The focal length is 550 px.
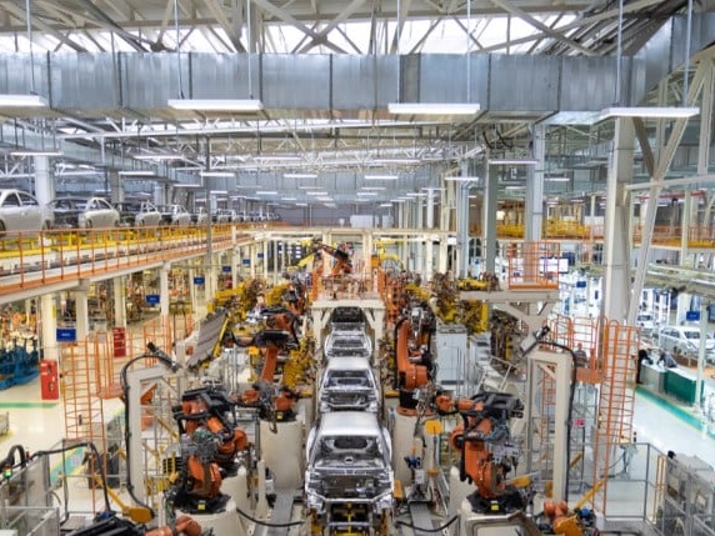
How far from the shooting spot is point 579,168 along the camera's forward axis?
23215mm

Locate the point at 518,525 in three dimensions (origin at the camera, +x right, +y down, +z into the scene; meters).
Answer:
(1.75, 2.81, 5.95)

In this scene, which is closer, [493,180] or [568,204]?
[493,180]

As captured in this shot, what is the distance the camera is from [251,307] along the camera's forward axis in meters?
17.8

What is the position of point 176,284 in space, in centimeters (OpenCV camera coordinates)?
(-1105, 99, 3365)

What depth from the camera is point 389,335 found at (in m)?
14.9

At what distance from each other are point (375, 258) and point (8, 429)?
13729 mm

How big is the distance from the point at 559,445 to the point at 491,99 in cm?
545

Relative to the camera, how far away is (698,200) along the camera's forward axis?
25.2 meters

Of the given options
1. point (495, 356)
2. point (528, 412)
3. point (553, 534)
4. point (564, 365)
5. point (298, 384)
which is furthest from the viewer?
point (495, 356)

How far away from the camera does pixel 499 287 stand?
500 inches

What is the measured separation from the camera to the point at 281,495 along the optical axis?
31.1ft

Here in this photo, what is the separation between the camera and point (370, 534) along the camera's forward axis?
7006 millimetres

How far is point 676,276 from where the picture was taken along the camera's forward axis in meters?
16.3

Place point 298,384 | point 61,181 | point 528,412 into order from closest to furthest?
point 528,412
point 298,384
point 61,181

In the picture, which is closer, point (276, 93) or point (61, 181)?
point (276, 93)

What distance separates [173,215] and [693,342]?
22.9 metres

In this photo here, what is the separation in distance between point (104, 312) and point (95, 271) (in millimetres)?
14490

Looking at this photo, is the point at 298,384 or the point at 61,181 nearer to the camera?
the point at 298,384

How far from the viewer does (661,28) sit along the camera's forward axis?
28.0 feet

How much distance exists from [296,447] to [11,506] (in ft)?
14.2

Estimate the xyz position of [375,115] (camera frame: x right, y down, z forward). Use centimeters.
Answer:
(32, -269, 965)

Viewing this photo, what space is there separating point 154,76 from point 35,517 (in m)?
6.63
